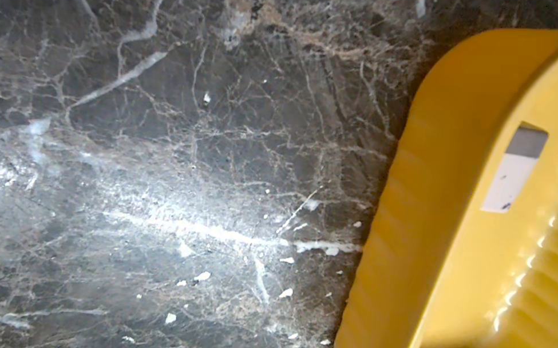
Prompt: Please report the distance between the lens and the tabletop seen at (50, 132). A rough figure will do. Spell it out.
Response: One hundred fifty-two millimetres.

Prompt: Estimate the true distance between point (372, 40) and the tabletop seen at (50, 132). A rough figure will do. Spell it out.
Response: One hundred forty-nine millimetres.

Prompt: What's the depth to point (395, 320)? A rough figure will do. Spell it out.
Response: One hundred eighty-eight millimetres.

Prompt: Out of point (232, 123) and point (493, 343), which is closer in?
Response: Point (232, 123).

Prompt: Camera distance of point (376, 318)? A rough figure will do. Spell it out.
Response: Two hundred five millimetres.

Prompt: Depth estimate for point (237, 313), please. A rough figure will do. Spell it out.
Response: Two hundred twenty-seven millimetres.

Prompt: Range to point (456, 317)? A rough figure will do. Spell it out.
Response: Two hundred eighty-seven millimetres.

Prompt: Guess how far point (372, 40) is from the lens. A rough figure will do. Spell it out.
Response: One hundred eighty-six millimetres.

